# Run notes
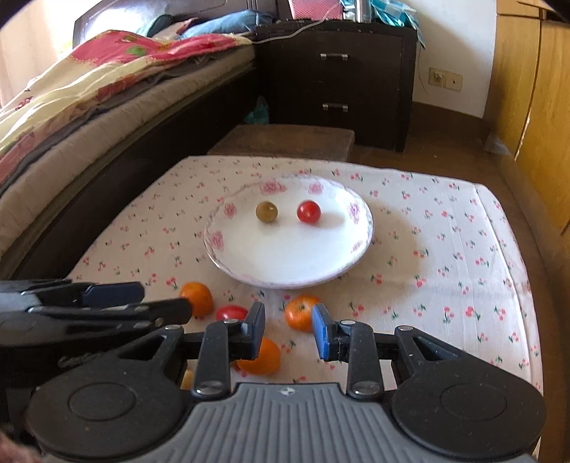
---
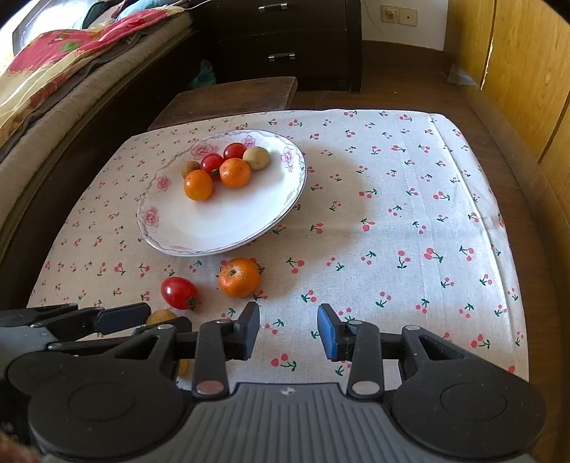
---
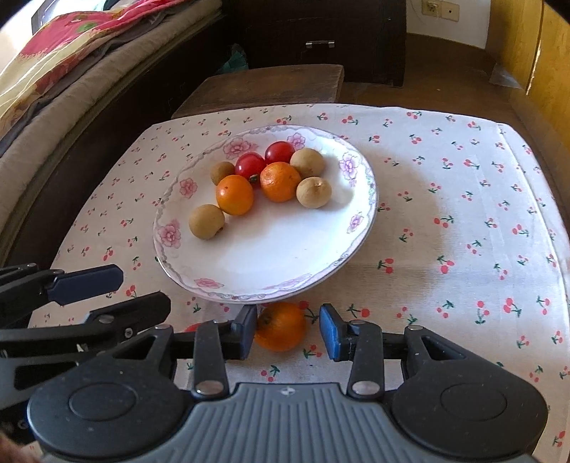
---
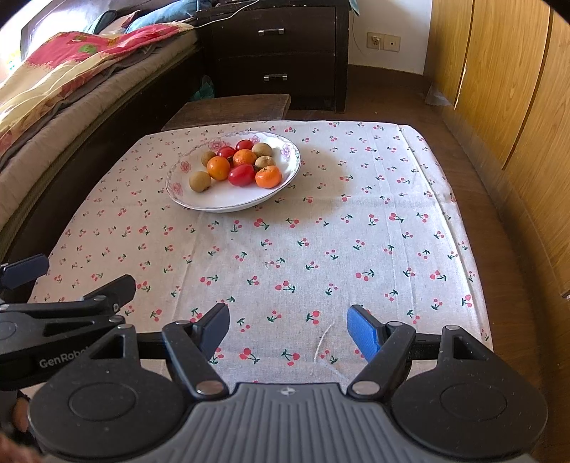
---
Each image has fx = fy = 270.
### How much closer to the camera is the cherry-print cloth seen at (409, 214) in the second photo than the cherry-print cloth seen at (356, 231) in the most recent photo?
5.4 centimetres.

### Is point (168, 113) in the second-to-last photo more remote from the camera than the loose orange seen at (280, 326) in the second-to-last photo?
Yes.

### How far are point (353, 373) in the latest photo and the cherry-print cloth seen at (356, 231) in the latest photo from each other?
15.8 centimetres.

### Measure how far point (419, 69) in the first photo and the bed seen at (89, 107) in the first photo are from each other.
130.3 centimetres.

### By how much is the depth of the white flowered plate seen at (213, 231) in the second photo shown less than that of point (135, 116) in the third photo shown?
15.5 centimetres.

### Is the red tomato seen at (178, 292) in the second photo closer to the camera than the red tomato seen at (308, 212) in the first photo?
Yes.

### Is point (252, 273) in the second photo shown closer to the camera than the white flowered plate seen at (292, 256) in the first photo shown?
Yes.

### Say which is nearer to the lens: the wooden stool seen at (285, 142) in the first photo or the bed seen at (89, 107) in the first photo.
The bed.

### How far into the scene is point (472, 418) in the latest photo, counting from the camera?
3.8 centimetres.

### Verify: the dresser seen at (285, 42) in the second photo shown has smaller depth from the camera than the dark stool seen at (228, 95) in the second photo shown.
No.

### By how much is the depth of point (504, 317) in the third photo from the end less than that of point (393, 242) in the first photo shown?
12.9 centimetres.

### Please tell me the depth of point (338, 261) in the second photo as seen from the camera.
22.9 centimetres.

